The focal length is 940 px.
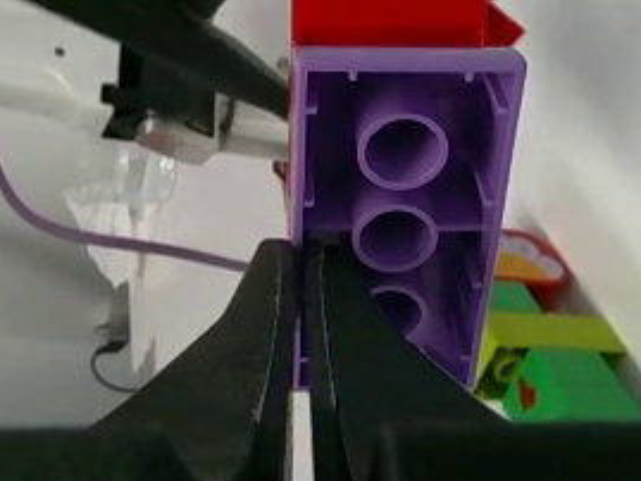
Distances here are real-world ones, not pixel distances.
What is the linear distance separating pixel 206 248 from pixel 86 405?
0.844 meters

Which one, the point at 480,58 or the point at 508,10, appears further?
the point at 508,10

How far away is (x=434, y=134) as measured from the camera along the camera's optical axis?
5.24 inches

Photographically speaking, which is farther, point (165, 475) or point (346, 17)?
point (346, 17)

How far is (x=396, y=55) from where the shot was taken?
0.407ft

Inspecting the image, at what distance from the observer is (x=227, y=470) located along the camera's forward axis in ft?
0.145

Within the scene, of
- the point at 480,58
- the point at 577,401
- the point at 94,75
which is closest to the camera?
the point at 480,58

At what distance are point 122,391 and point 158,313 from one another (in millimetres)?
601

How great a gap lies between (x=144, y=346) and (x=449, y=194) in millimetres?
1010

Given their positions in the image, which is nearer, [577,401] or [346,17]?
[346,17]

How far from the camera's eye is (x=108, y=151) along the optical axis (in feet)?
3.653

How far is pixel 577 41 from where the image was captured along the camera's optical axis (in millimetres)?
429

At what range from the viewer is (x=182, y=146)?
0.632 meters

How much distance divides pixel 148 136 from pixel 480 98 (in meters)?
0.498

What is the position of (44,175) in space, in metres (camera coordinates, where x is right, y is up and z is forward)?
(-0.342, 0.082, 1.158)

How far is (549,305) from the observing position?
0.428 m

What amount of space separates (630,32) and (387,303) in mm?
287

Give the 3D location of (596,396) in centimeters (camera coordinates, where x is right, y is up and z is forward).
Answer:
(10.2, -5.7, 35.7)

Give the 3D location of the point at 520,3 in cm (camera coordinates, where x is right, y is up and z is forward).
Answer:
(10.3, 12.2, 47.3)

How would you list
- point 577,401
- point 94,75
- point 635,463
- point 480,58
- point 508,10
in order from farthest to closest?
1. point 94,75
2. point 508,10
3. point 577,401
4. point 480,58
5. point 635,463

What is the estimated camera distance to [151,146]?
2.049 feet

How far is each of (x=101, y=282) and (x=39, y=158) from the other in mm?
364

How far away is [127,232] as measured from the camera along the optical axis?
44.84 inches
